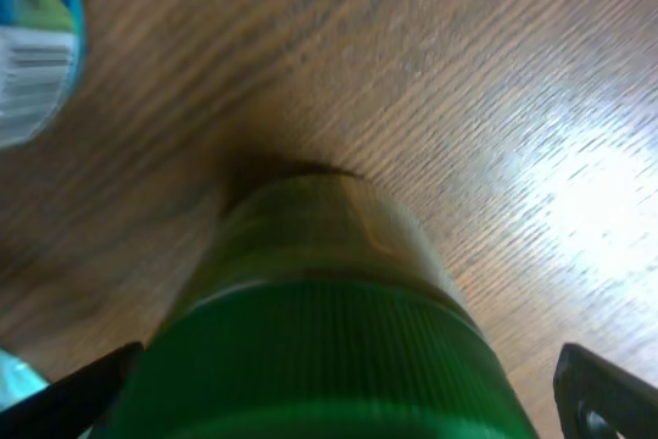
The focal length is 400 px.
If a grayscale depth render shows close things white and distant things black, which would be blacker, the metal can located at <26, 32> or the green-lidded jar located at <318, 343>?
the metal can
Once the image is turned upside down by a half-turn rotation, is the green-lidded jar located at <318, 343> on the left or right of the metal can located at <26, 32>?
left
Working left-to-right across the frame, which of the metal can located at <26, 32> and the green-lidded jar located at <318, 343> gets handled last, the green-lidded jar located at <318, 343> or the metal can located at <26, 32>?
the green-lidded jar
If a second camera were placed far out along the first camera's view direction, facing back at it, which object would it see as more distant, the metal can located at <26, 32> or the green-lidded jar located at <318, 343>?
the green-lidded jar
Compared with the green-lidded jar located at <318, 343>, does the metal can located at <26, 32> have more room between it and the photo's top edge?
no
Does a band rising from the image's bottom edge touch the green-lidded jar located at <318, 343> before it touches the metal can located at <26, 32>?
yes
